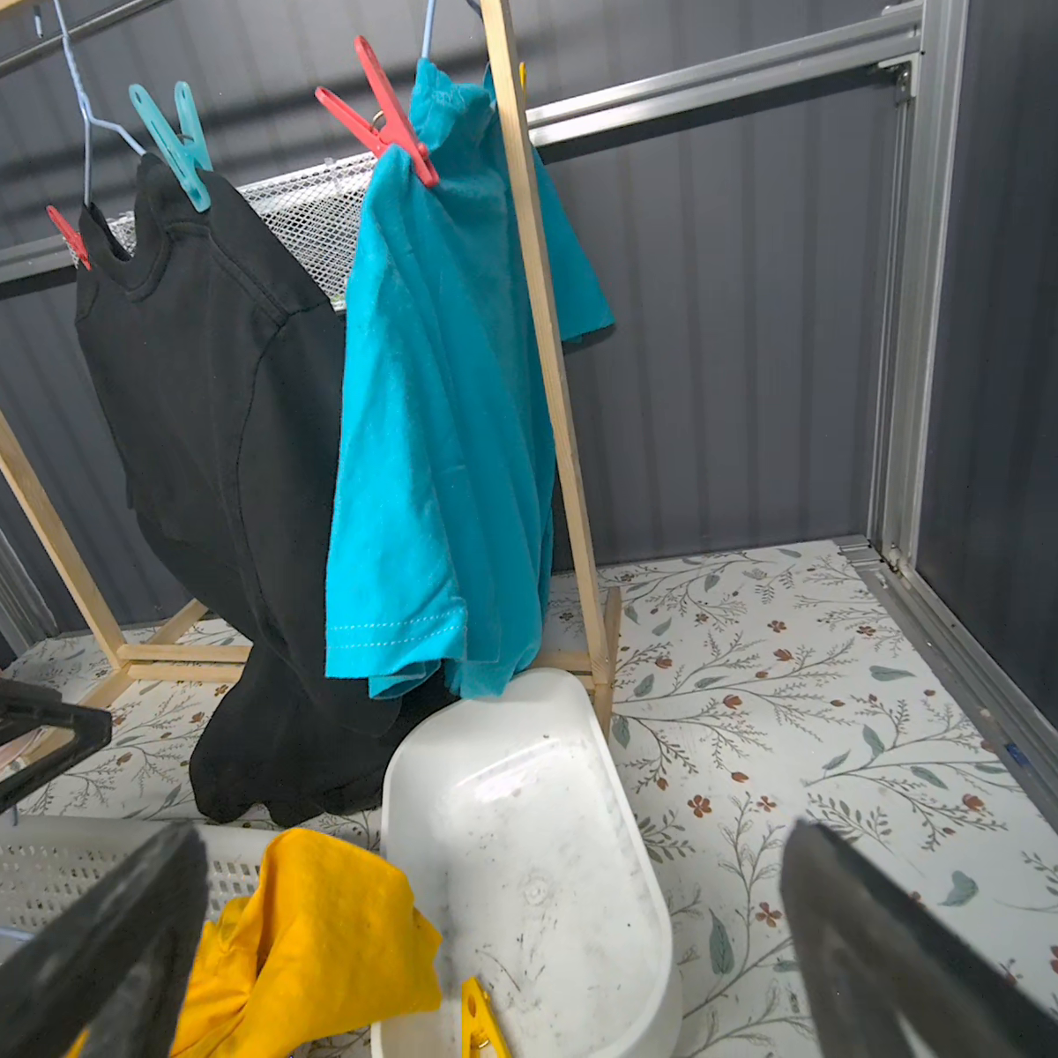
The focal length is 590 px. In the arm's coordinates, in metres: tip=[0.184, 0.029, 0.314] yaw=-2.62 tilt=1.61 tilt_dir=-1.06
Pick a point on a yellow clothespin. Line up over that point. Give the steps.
Yellow clothespin: at (477, 1004)
Where the gripper would land: below the image
Error right in the image: about -0.079 m
Error up in the image: about 0.140 m
Image right, in the arm's axes = (cos(yaw), sin(yaw)) = (cos(-2.62), sin(-2.62)) = (-0.867, -0.498)
Image up, in the arm's axes = (-sin(yaw), cos(yaw)) = (0.498, -0.867)
Move = error right * image right + error up * image up = -0.079 * (-0.867, -0.498) + 0.140 * (0.498, -0.867) = (0.138, -0.082) m
Goal = tip + move = (0.184, 0.029) + (0.138, -0.082) = (0.322, -0.053) m
Length of the move = sqrt(0.138^2 + (-0.082)^2) = 0.161 m
Lined up already (within 0.02 m)? 0.161 >= 0.02, so no
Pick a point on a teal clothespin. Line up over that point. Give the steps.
Teal clothespin: at (183, 145)
Where the gripper would land: below the image
Error right in the image: about -0.141 m
Error up in the image: about 0.296 m
Image right, in the arm's axes = (cos(yaw), sin(yaw)) = (cos(-2.62), sin(-2.62)) = (-0.867, -0.498)
Image up, in the arm's axes = (-sin(yaw), cos(yaw)) = (0.498, -0.867)
Move = error right * image right + error up * image up = -0.141 * (-0.867, -0.498) + 0.296 * (0.498, -0.867) = (0.270, -0.186) m
Goal = tip + move = (0.184, 0.029) + (0.270, -0.186) = (0.454, -0.157) m
Length of the move = sqrt(0.270^2 + (-0.186)^2) = 0.328 m
Lined up already (within 0.02 m)? 0.328 >= 0.02, so no
